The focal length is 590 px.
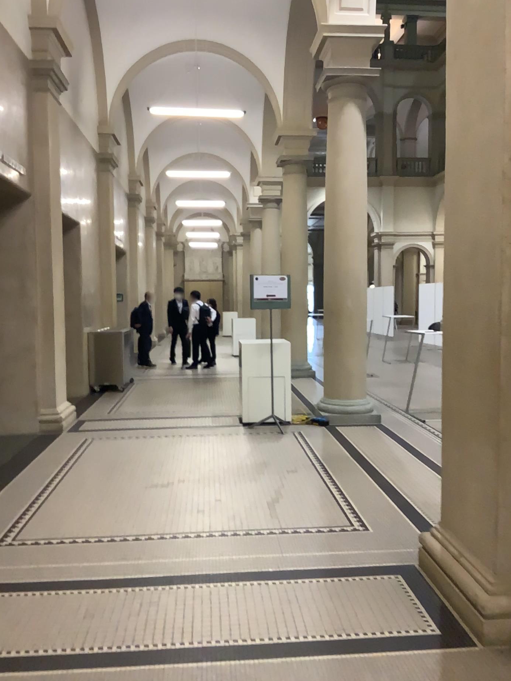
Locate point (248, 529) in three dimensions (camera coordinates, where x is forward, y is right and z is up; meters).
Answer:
(3.94, -0.05, -1.25)

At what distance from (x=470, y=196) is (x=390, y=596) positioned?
205cm

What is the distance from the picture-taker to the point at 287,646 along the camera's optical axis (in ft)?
8.71

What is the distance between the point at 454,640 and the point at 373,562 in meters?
0.81

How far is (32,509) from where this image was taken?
4241 mm

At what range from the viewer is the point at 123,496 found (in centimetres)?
448

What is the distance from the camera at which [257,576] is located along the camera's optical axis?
331 centimetres

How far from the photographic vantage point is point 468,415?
2.88 m

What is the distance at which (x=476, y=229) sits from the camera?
2.81 meters

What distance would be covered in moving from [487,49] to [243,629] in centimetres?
287

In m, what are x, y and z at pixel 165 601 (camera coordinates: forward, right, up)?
(3.04, -0.46, -1.33)

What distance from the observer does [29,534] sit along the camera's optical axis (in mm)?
3869

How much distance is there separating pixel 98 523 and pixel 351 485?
6.32ft

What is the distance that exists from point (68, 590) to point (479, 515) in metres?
2.14

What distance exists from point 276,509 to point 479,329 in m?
2.10

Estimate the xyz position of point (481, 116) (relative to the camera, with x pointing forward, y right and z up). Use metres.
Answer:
(2.70, 1.04, 1.03)

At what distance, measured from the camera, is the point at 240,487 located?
4.65m

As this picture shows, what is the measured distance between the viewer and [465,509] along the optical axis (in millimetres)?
2890
